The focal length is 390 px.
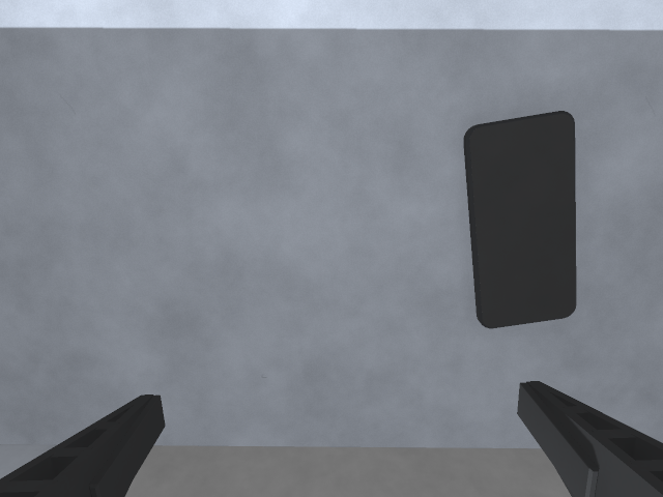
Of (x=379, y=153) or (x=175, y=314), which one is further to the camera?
(x=175, y=314)

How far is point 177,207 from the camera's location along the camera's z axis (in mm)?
274

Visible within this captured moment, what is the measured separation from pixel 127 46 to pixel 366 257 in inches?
8.14

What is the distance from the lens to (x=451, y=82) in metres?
0.25

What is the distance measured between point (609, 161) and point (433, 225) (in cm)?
12.4

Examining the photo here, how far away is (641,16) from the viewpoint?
0.797 ft

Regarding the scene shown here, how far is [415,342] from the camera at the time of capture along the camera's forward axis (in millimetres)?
298

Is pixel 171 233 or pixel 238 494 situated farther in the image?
pixel 238 494

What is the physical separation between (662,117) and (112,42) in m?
0.36

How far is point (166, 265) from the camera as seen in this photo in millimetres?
284

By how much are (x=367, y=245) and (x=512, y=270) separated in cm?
10.3

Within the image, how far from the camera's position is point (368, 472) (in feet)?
2.31

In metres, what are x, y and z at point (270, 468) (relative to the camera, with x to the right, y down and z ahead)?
(-0.110, 0.398, 0.711)

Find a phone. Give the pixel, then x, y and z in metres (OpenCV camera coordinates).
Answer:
[522, 217], at (0.129, -0.021, 0.266)

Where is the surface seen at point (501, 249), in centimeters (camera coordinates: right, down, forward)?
(11.8, 0.0, 27.1)

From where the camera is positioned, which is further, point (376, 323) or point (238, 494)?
point (238, 494)

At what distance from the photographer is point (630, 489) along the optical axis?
0.07m

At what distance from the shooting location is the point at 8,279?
0.942ft
